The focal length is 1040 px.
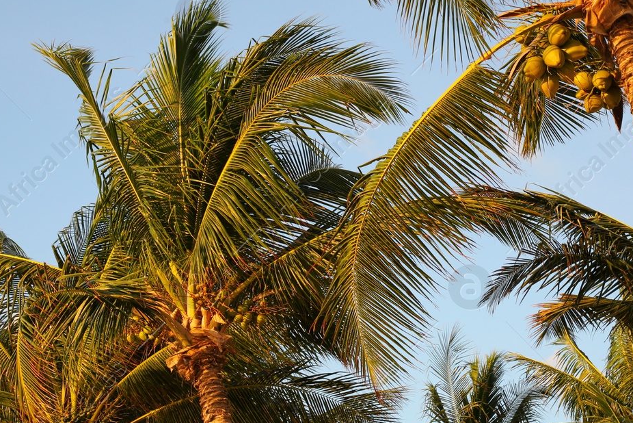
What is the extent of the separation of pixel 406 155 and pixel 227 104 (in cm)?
409

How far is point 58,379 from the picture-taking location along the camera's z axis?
12363mm

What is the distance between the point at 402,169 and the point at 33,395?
5401 mm

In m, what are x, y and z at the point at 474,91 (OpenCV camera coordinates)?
(1.12, -0.85, 7.30)

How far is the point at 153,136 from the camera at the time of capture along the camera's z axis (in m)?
11.0

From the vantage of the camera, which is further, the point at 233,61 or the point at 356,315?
the point at 233,61

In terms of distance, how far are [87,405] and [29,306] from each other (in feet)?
7.86

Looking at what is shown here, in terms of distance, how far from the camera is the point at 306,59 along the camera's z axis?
10.7 m

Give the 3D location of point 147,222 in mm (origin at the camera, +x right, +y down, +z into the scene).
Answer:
(-1690, 110, 10431)

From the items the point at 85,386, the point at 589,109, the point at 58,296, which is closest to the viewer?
the point at 589,109

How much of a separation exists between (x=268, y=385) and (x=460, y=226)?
5.39 metres

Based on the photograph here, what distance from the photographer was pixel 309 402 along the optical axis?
1280cm

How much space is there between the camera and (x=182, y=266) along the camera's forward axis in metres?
10.5

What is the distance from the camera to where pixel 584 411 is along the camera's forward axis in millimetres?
20390

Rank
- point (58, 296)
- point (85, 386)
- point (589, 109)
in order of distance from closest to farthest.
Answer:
point (589, 109), point (58, 296), point (85, 386)

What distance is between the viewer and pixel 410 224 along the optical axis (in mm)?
7480

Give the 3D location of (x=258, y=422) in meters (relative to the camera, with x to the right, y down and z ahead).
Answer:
(-0.70, 2.52, 12.63)

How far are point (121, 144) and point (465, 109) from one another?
14.5 feet

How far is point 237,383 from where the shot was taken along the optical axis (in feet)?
40.9

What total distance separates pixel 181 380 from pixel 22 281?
86.2 inches

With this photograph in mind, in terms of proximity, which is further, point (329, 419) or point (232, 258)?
point (329, 419)

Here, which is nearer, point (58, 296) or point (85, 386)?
point (58, 296)

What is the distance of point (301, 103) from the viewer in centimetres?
1035
